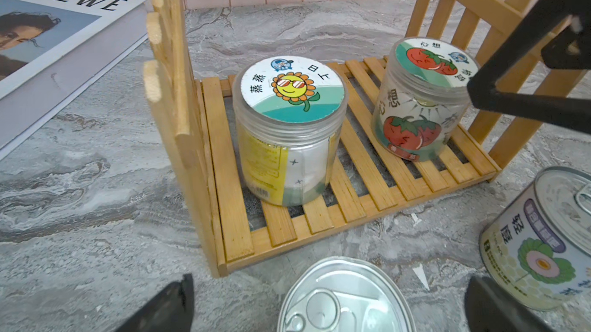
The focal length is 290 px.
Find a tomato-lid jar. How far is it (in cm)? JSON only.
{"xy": [424, 98], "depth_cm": 23.9}
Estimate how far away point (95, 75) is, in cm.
34.2
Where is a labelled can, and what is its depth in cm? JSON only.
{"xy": [568, 239], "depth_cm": 18.4}
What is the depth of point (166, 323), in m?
0.083
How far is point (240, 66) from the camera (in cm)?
39.3
